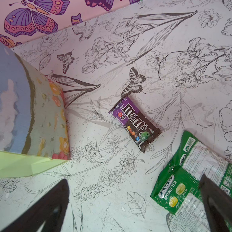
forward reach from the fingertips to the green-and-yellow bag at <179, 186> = 8.6 centimetres.
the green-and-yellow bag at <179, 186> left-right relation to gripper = Right.
